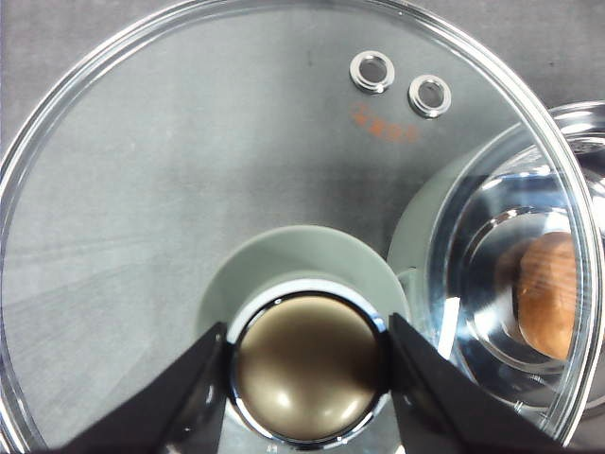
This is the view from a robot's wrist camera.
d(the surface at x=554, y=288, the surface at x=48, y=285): 43.1 centimetres
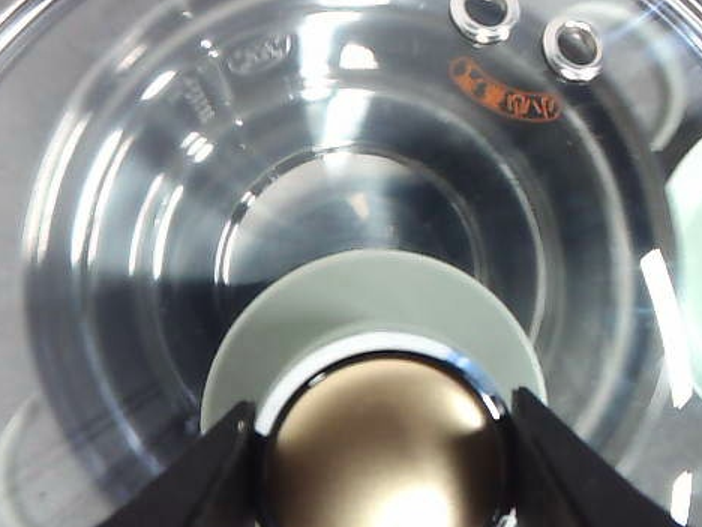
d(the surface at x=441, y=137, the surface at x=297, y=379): 25.2 centimetres
